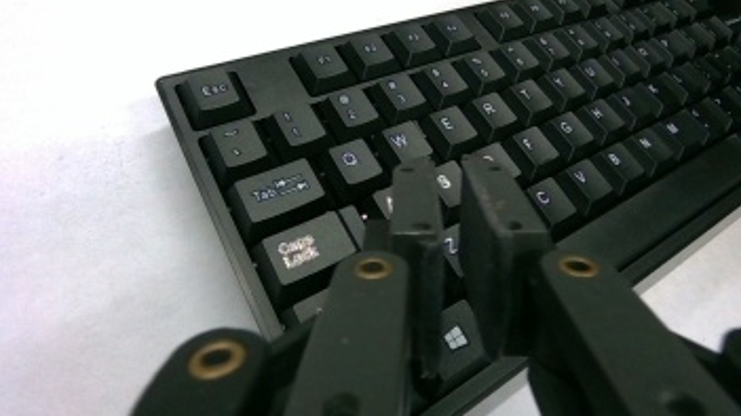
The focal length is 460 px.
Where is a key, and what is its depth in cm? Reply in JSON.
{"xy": [277, 197], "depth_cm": 12.8}
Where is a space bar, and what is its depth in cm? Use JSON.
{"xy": [619, 237], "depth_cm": 14.9}
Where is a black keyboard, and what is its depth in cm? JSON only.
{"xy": [647, 104], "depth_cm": 18.8}
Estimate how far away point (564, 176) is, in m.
0.157
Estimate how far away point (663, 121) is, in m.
0.185
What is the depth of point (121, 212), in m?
0.136
